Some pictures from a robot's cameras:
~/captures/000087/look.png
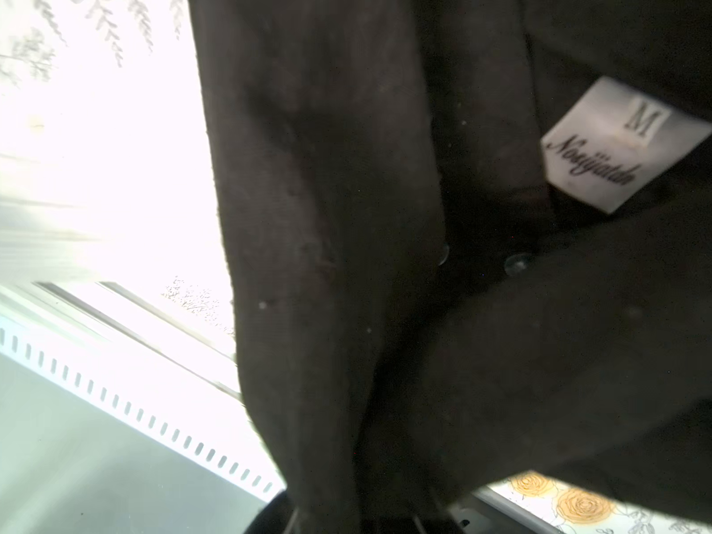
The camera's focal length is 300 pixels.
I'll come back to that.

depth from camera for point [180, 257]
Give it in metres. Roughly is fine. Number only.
0.19
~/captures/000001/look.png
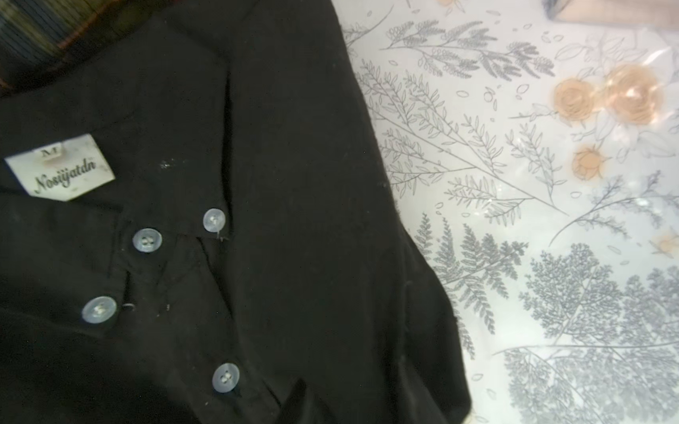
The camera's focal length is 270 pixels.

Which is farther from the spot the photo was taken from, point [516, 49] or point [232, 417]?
point [516, 49]
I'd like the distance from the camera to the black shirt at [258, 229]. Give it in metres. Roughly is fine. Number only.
0.13
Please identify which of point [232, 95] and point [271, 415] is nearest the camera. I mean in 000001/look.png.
point [271, 415]
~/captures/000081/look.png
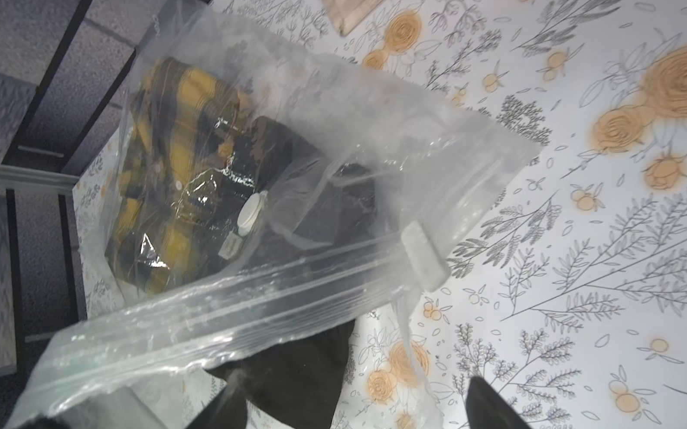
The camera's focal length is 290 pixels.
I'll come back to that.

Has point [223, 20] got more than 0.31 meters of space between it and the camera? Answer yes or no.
yes
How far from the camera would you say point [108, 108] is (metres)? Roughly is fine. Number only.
0.63
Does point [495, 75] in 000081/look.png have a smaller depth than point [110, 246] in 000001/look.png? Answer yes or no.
no
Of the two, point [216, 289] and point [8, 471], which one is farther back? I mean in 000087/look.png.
point [8, 471]
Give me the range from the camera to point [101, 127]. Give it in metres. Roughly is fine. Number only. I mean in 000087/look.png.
0.17
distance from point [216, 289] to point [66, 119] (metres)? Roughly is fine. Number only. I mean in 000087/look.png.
0.12
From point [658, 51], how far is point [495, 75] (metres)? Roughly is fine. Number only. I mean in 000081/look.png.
0.10
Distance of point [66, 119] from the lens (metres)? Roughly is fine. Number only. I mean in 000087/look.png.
0.17
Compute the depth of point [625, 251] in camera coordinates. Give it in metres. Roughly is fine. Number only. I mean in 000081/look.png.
0.20
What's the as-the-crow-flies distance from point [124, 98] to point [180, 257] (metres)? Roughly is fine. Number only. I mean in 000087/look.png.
0.09
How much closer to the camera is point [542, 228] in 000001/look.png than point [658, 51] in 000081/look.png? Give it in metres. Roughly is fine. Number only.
0.04
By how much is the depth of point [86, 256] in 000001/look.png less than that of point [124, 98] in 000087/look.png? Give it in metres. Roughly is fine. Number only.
0.02
